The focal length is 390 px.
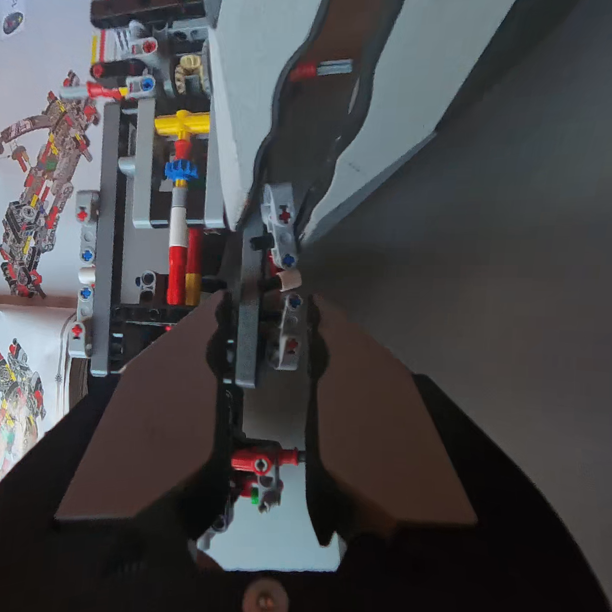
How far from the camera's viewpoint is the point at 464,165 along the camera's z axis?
17.4cm

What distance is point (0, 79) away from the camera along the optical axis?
292 millimetres

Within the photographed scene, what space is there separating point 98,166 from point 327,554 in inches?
10.17

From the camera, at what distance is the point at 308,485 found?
74 millimetres

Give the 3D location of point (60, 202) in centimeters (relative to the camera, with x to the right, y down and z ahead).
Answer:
(-16.5, -6.9, 25.1)

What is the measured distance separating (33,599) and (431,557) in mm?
57

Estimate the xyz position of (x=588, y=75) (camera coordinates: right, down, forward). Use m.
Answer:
(0.104, -0.085, 0.163)

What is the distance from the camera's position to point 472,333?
6.49 inches

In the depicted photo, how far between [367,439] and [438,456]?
0.52 inches

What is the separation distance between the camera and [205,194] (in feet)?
0.527

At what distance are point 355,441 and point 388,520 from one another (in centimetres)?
1.6

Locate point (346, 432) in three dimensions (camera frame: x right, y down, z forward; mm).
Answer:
(8, 26, 78)

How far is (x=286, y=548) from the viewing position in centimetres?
17.8

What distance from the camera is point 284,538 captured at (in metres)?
0.179

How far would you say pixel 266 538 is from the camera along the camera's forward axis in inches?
7.16

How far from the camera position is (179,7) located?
0.160 metres
